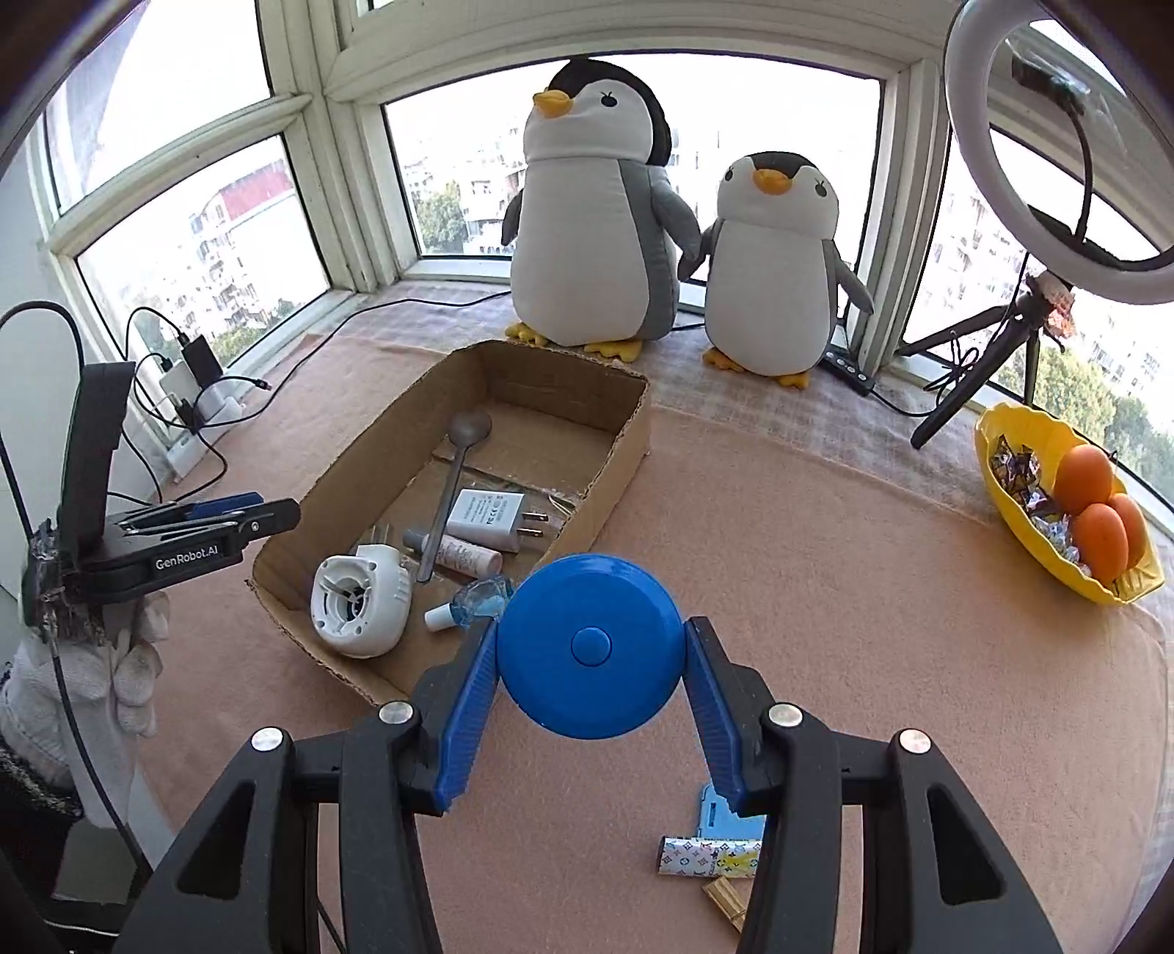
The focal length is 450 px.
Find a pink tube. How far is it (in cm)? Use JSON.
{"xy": [470, 555], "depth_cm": 27.0}
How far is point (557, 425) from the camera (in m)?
0.361
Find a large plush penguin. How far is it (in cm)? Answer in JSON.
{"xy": [595, 221], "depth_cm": 33.8}
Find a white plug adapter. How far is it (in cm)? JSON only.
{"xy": [489, 519], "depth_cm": 28.2}
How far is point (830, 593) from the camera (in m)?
0.259
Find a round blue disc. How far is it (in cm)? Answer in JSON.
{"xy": [591, 646], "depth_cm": 10.8}
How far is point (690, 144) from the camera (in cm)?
33.8
